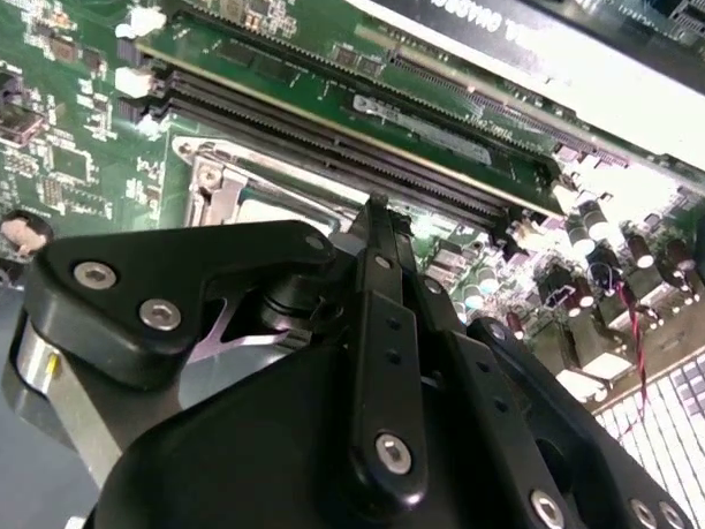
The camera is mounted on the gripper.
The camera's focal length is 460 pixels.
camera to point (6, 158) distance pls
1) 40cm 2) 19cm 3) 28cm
2
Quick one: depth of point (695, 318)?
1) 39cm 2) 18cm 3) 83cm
2
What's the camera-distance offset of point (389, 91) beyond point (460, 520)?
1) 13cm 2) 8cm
2
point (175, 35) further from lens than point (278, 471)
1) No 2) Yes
2
